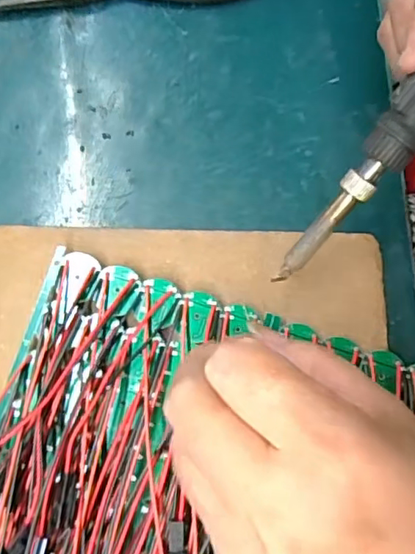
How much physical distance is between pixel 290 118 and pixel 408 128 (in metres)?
0.08

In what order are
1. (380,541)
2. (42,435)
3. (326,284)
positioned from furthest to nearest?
(326,284) > (42,435) > (380,541)

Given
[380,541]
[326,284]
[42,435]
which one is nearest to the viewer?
[380,541]

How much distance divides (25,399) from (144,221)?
0.09m

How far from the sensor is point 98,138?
266 millimetres

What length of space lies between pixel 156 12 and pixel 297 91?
8.4 cm

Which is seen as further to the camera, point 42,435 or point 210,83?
point 210,83

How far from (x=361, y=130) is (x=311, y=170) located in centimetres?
3.2

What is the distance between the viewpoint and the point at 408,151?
0.20 metres

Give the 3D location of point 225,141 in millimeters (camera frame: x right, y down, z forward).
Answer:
(9, -67, 266)

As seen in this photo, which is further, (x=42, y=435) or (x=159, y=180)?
(x=159, y=180)

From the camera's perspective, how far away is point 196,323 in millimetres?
243

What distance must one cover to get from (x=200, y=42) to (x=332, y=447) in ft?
0.68

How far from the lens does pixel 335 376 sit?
0.20 m

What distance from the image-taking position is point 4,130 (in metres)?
0.27

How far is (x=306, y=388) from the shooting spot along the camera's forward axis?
0.16 m

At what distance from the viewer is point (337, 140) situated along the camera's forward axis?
0.856 feet

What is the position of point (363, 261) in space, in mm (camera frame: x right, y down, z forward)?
(71, -8, 252)

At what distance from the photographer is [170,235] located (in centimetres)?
25.7

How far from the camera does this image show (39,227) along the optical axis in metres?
0.26

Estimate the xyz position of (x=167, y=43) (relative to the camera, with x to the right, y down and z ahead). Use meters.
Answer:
(-0.021, -0.120, 0.271)

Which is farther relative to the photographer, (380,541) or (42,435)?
(42,435)

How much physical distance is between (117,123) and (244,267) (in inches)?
3.76
